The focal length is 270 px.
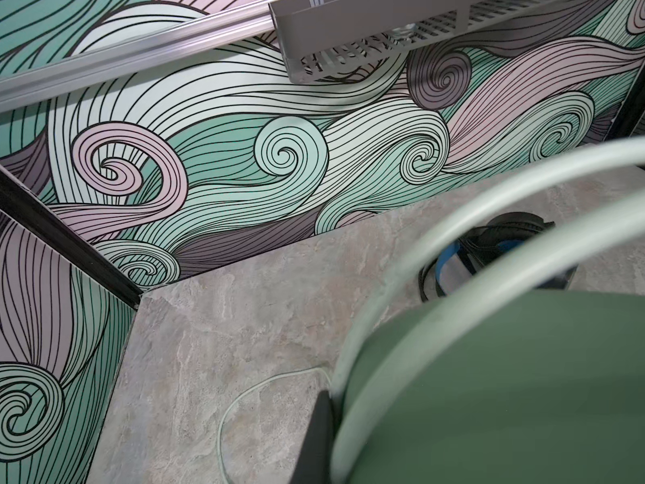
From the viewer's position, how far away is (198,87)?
44.2 cm

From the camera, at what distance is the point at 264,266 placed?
612 millimetres

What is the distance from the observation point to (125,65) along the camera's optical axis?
0.39m

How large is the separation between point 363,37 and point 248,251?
1.588 ft

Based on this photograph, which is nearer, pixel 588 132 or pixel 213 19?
pixel 213 19

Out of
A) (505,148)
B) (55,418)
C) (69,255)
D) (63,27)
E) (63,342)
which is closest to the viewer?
(63,27)

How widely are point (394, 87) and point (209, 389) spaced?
0.59 metres

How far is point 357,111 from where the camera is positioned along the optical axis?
509mm

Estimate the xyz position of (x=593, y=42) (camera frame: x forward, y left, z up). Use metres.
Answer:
(0.500, -0.515, 0.354)

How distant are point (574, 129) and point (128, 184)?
3.161ft

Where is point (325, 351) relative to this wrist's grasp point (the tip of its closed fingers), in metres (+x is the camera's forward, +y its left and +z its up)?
(0.357, -0.003, -0.119)

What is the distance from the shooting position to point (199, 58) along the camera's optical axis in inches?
16.43

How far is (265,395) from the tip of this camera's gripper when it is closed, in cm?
38.8

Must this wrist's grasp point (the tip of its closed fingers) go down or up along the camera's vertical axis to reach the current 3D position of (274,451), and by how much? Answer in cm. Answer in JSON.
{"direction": "down", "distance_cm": 21.9}

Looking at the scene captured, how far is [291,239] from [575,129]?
28.28 inches

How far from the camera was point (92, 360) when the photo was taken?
1.762 feet

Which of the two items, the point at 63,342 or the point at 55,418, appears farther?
the point at 63,342

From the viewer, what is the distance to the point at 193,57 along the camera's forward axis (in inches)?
16.37

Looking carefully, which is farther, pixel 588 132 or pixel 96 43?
pixel 588 132

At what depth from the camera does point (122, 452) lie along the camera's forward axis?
42.5 cm

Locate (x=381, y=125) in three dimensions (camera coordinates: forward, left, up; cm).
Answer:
(53.5, -11.7, 21.4)

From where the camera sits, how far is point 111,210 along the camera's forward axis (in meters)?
0.54

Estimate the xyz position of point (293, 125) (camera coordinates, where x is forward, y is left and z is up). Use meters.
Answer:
(0.506, 0.052, 0.199)

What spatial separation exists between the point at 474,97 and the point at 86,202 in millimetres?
762

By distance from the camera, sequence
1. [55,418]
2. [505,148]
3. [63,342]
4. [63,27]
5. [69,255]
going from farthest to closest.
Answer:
[505,148], [69,255], [63,342], [55,418], [63,27]

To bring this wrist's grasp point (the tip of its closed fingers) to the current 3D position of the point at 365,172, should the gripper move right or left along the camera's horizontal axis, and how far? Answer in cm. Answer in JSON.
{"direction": "right", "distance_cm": 9.2}

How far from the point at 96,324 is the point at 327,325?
0.47 m
